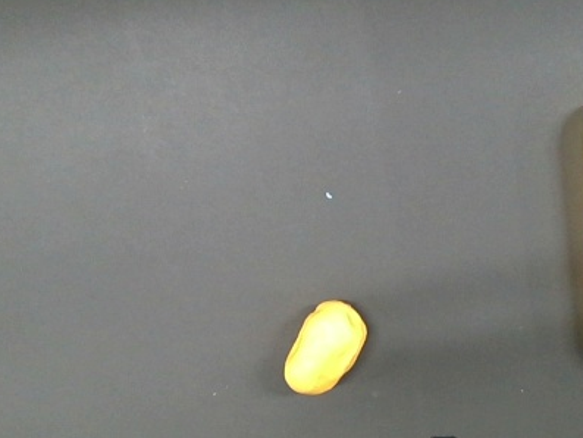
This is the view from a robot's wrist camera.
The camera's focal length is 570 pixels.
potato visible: Yes.
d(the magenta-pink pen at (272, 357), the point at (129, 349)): Magenta-pink pen not found.
